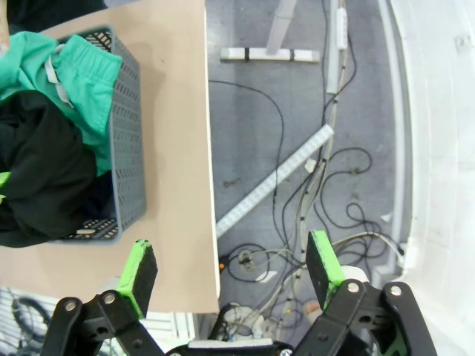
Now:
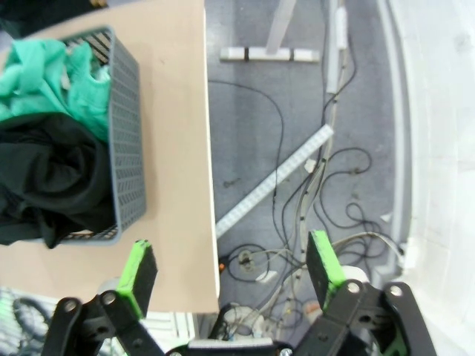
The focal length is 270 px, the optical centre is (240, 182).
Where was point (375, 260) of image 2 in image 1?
[375, 260]
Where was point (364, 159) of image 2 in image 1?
[365, 159]
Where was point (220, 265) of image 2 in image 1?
[220, 265]
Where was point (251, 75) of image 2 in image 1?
[251, 75]
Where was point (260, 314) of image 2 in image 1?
[260, 314]
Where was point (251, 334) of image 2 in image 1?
[251, 334]
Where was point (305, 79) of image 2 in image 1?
[305, 79]
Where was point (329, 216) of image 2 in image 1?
[329, 216]
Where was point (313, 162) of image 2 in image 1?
[313, 161]
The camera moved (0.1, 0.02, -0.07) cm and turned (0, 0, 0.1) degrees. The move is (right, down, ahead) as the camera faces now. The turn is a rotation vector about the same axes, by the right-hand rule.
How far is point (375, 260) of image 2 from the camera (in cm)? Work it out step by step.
Same point in image 1: (375, 260)
Lens distortion: too large to triangulate
Depth by eye: about 116.1 cm
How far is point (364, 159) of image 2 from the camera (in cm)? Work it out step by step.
Same point in image 1: (365, 159)
Lens distortion: too large to triangulate
Depth by eye: about 113.6 cm
